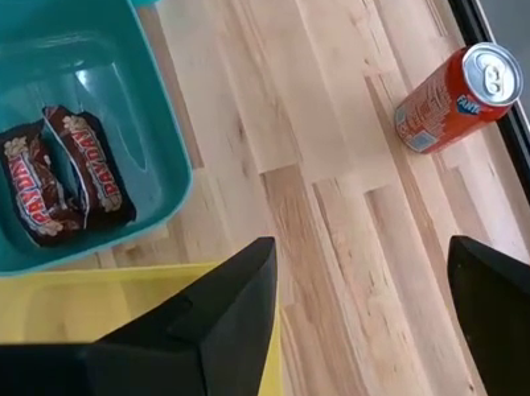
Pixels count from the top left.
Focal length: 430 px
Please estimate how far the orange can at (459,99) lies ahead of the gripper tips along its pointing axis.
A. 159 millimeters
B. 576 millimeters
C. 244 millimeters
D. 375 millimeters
C. 244 millimeters
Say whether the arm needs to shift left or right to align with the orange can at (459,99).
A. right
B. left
A. right
